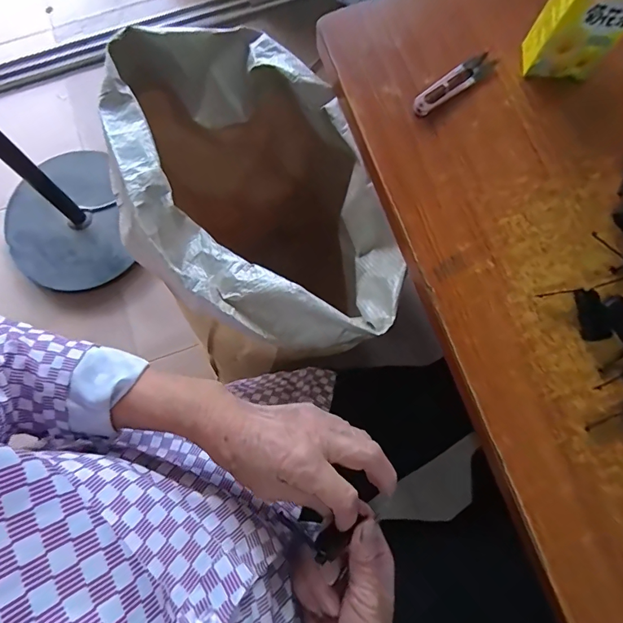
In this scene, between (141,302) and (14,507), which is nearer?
(14,507)

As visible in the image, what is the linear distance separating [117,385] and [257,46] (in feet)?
1.35

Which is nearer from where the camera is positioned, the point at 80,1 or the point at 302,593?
the point at 302,593

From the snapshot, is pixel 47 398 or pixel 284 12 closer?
pixel 47 398

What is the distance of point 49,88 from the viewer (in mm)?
1106

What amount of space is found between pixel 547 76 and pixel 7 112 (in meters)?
1.26

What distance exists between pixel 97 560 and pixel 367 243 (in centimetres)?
39.5

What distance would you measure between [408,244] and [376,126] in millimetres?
129

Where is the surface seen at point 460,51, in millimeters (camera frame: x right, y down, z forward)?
(153, -268, 425)

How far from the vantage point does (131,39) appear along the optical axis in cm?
43.3

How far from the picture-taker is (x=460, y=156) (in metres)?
0.41

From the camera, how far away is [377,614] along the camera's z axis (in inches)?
11.61

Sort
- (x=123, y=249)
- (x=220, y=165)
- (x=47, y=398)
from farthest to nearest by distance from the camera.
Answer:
(x=123, y=249) → (x=220, y=165) → (x=47, y=398)

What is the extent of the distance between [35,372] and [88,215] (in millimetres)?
804

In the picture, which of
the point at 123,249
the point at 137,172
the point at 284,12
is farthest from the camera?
the point at 284,12

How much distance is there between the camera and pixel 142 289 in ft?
3.26

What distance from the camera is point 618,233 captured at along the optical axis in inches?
15.50

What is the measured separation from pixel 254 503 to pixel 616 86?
53.9cm

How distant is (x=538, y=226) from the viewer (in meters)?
0.40

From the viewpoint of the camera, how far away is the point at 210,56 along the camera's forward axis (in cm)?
48.8

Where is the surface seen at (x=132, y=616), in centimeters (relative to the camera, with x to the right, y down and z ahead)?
(-8.5, 14.5, 19.6)

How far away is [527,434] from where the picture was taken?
0.36 meters

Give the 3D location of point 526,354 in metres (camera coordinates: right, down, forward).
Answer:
(0.192, 0.039, 0.369)
